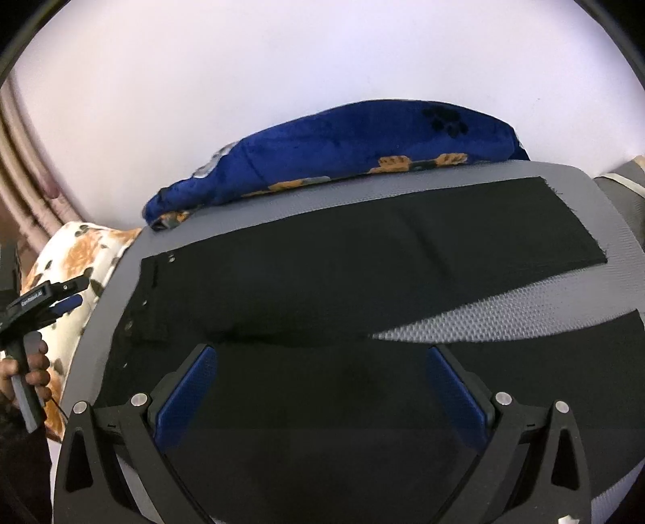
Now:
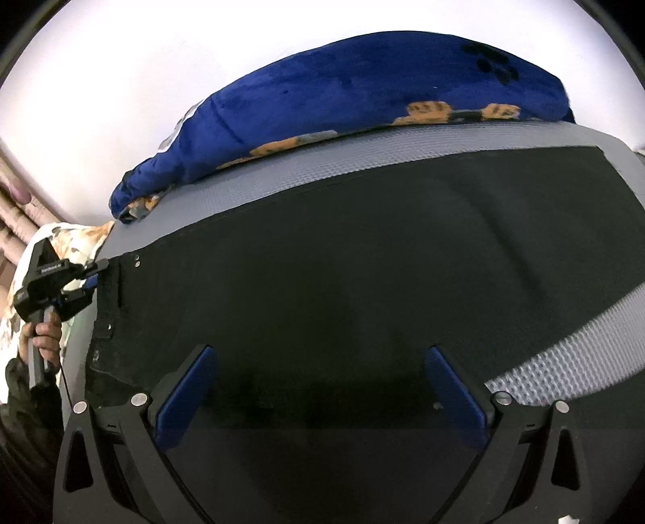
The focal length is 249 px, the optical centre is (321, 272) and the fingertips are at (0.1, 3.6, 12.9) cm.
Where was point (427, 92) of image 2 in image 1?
[392, 149]
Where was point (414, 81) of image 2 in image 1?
[383, 142]
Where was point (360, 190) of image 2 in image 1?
[340, 218]
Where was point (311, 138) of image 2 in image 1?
[311, 180]
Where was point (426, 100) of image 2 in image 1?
[392, 155]
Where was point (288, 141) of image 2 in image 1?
[296, 181]
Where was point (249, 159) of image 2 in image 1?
[267, 192]
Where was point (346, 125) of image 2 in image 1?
[336, 173]
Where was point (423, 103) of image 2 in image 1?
[389, 157]
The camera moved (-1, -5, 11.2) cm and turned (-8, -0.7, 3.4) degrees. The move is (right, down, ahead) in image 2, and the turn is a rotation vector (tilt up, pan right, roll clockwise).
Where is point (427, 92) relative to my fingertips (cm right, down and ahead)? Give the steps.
In image 1: (392, 149)
Lens distortion: too large to triangulate
Depth: about 18.8 cm
Right of the camera: about 10.9 cm
Down from the camera: about -18.6 cm
Offset = (right, down, depth) - fingertips = (10.9, -18.6, 18.8) - (0.1, 3.6, 12.9) = (10.8, -22.2, 5.9) cm
Is that point where the fingertips would close? no
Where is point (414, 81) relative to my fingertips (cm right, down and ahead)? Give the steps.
In image 1: (383, 142)
Lens distortion: too large to triangulate
Depth: about 18.4 cm
Right of the camera: about 9.5 cm
Down from the camera: about -19.5 cm
Offset = (right, down, depth) - fingertips = (9.5, -19.5, 18.4) - (0.1, 3.6, 12.9) = (9.4, -23.1, 5.5) cm
Is that point where the fingertips would close? no
